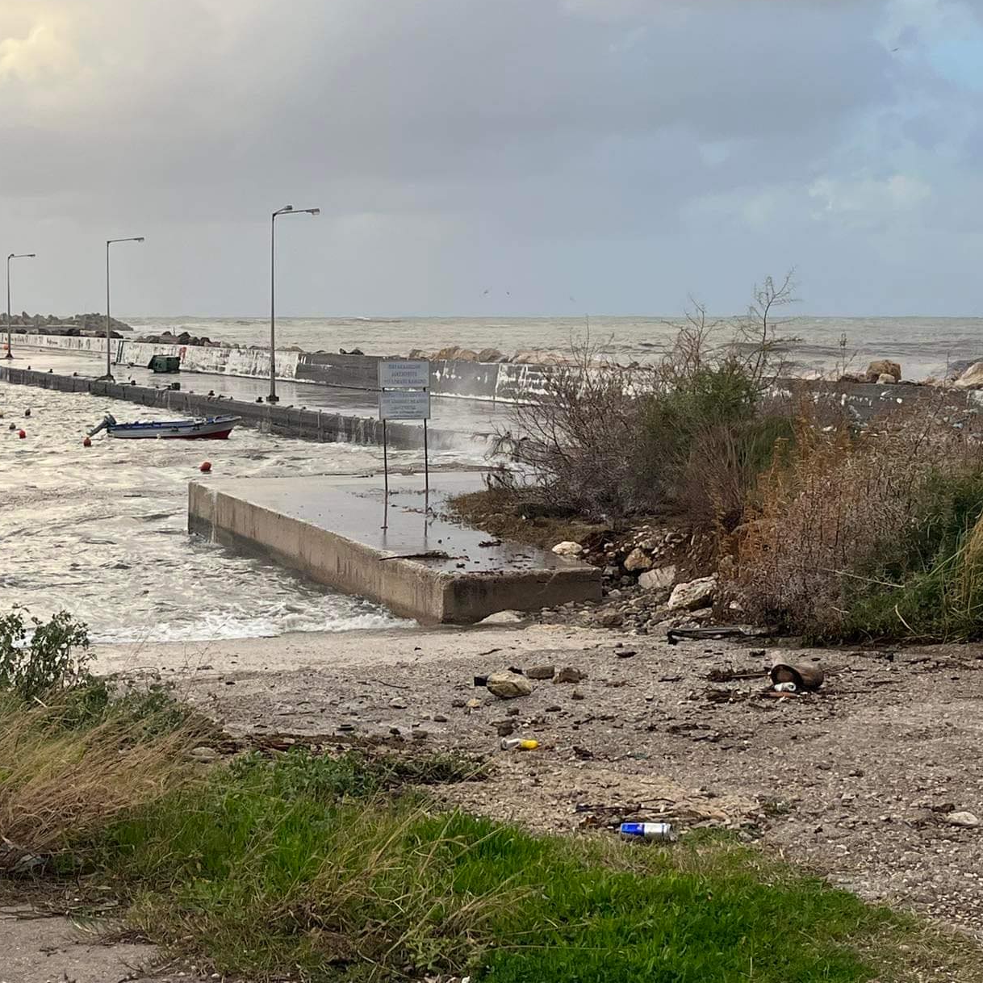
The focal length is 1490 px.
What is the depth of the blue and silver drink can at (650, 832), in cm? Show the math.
Edge pixels: (618, 831), (673, 831)
Real size: about 25.6 cm
Size in pixels = 673 - 618 = 55 px
Distance = focal length * real size / size in pixels = 1490 * 25.6 / 55 = 693.5 cm
